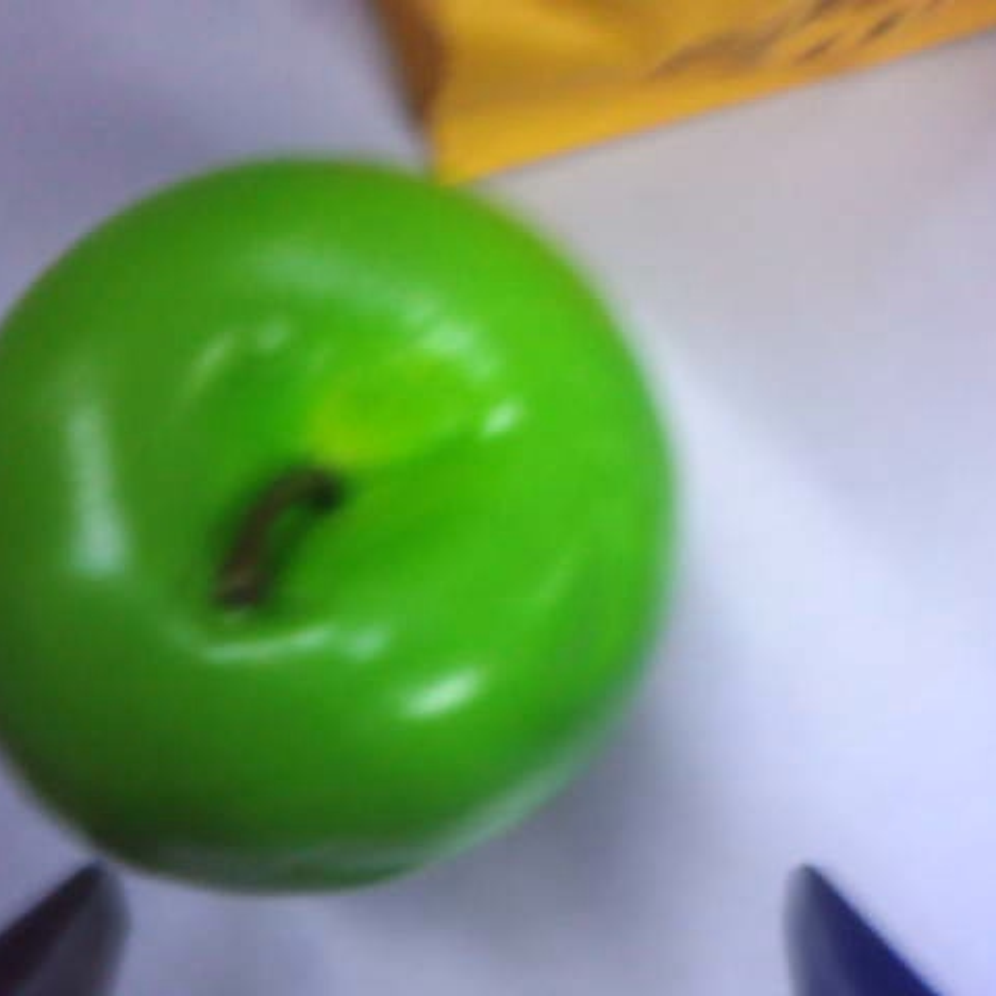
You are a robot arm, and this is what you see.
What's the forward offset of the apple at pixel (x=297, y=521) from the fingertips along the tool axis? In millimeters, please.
13 millimeters
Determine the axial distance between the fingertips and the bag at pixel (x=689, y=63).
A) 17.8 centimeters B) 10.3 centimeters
B
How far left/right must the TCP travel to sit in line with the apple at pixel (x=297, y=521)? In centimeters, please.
left 1.4 centimeters
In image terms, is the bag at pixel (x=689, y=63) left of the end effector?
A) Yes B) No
B
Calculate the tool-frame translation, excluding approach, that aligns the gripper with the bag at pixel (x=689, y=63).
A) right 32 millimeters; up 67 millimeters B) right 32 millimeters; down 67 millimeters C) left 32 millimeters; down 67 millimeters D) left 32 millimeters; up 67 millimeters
A
